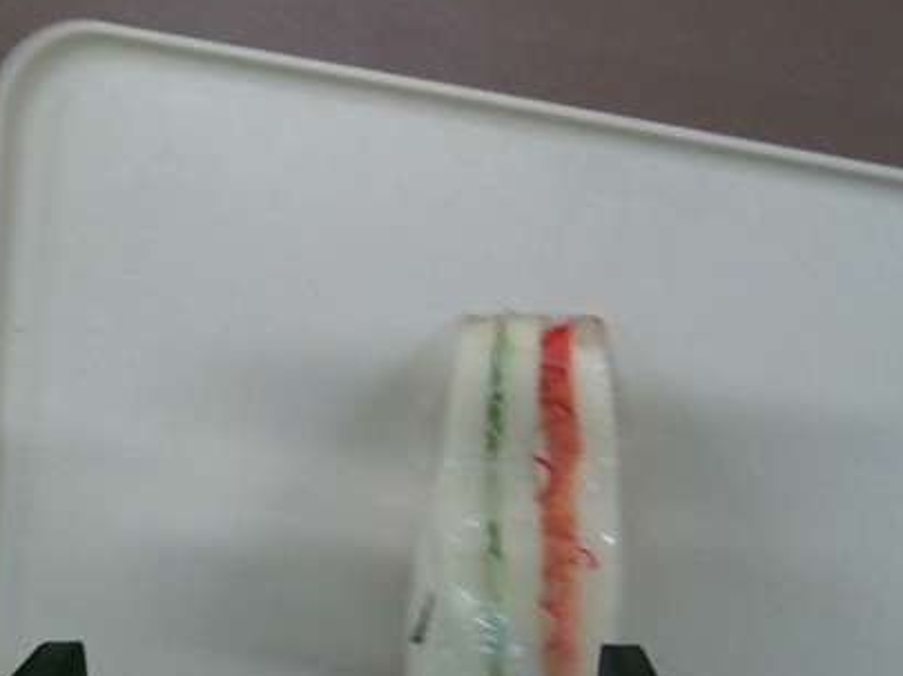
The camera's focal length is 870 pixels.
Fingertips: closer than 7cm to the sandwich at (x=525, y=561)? no
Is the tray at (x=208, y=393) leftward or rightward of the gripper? left
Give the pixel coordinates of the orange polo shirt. not in the image
